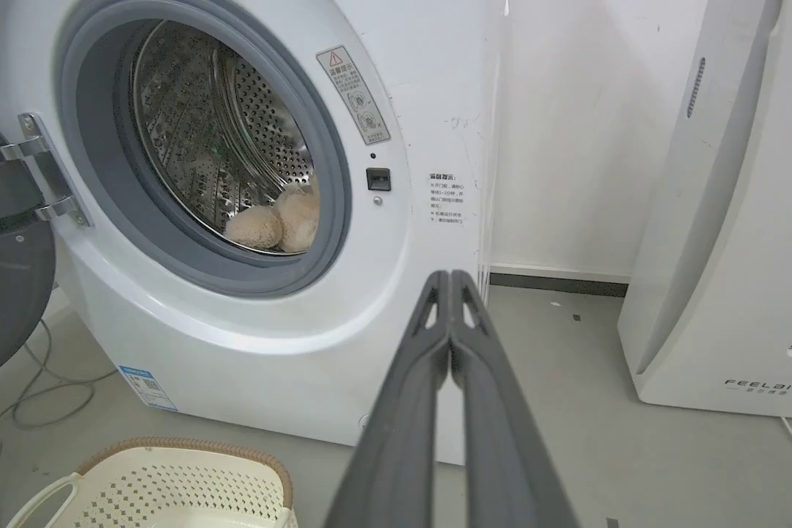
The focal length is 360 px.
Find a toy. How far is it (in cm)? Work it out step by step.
Pixel: (276, 223)
Edges: (228, 220), (282, 230)
Size in the image = sqrt((282 - 228)^2 + (230 - 220)^2) = 55 px
Real size ≈ 7.9 cm
Distance from the camera = focal length * real size / size in the image = 360 * 7.9 / 55 = 51.7 cm
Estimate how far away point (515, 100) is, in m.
0.74
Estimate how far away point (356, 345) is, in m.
0.45
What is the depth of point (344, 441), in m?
0.59
